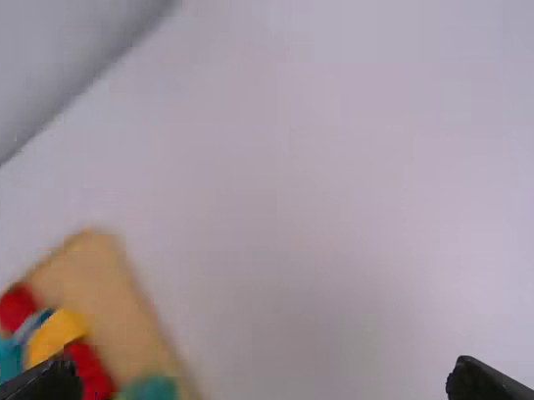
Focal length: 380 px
How far forward is the yellow block at column 55, row 333, measured from the fingertips along where the gripper points?
(a) 0.133 m
(b) 0.293 m
(c) 0.197 m
c
Quick one: is the yellow block at column 55, row 333 leftward of the tool tip?
(a) No
(b) Yes
b
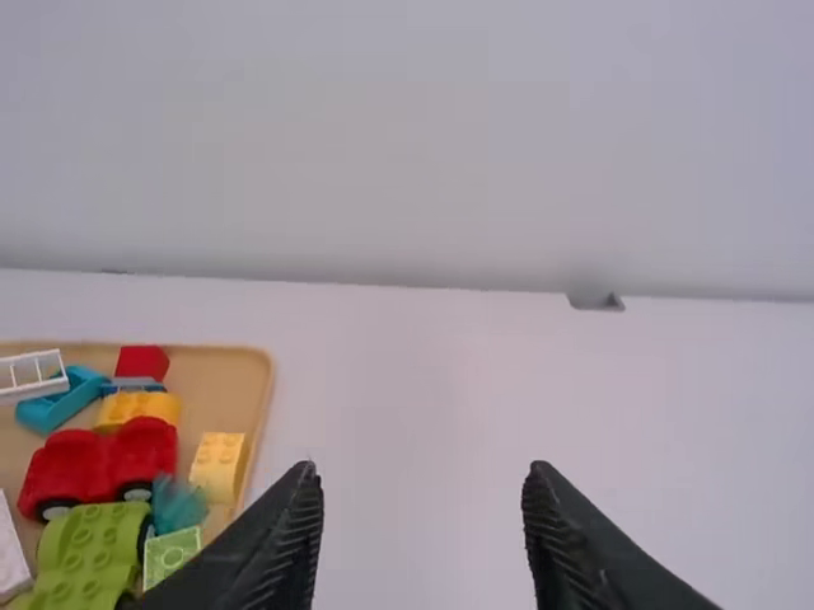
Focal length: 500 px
How far forward is the orange-yellow block at column 139, row 407, measured from the fingertips along where the gripper points?
(a) 0.247 m
(b) 0.347 m
a
Quick one: is the yellow block at column 218, row 464 leftward of the tool tip?
(a) No
(b) Yes
b
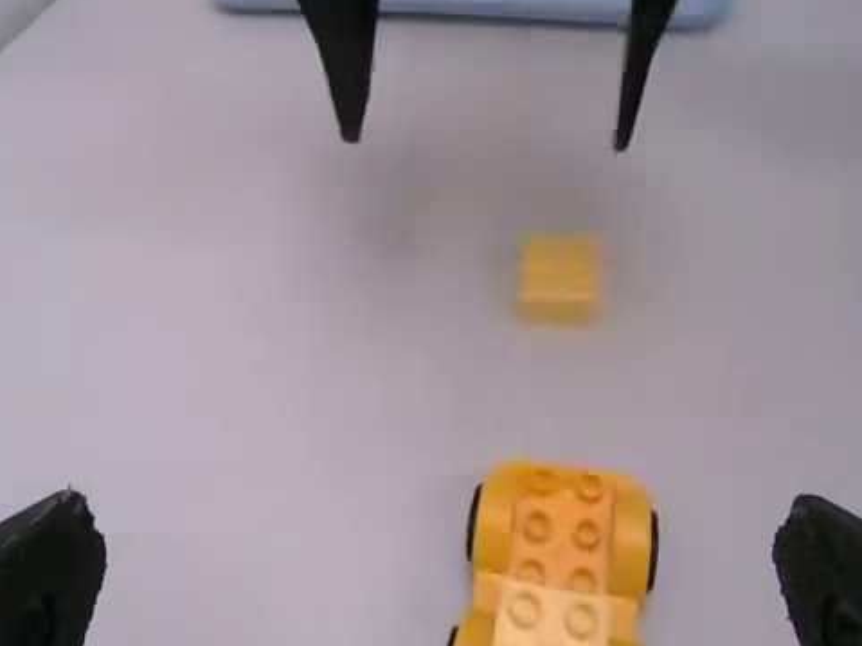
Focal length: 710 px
How far forward is the small block at column 558, row 279, measured from the fingertips along where the gripper points?
(a) 0.129 m
(b) 0.082 m
(c) 0.317 m
(d) 0.202 m
d
Quick one: is the paler block at column 547, row 639 leftward of the tool tip?
(a) Yes
(b) No
b
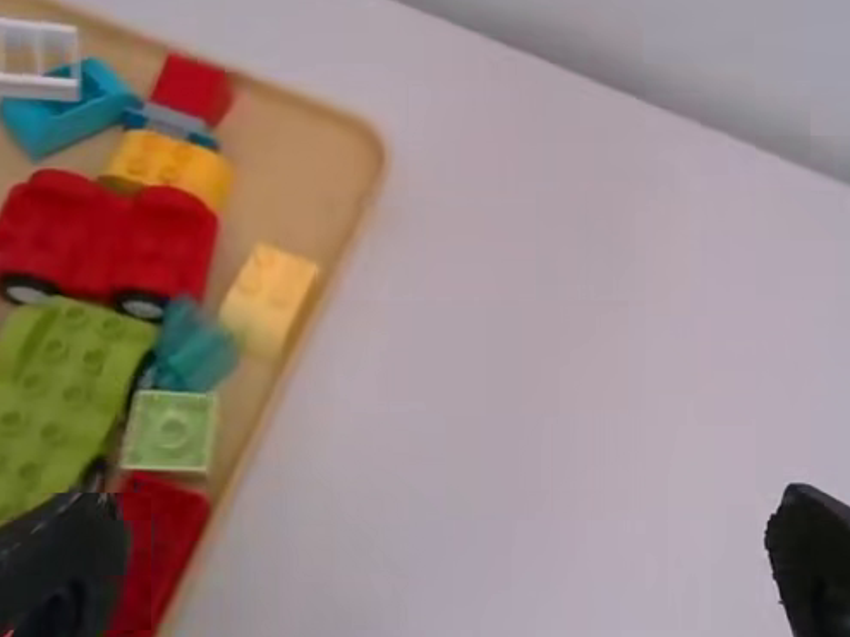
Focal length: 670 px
How far forward is the block tray at column 327, row 145, measured from the fingertips along where the gripper points?
(a) 0.629 m
(b) 1.264 m
(c) 2.540 m
(d) 0.313 m
d
Quick one: is the block tray at column 327, row 145 leftward of the tool tip?
(a) No
(b) Yes
b
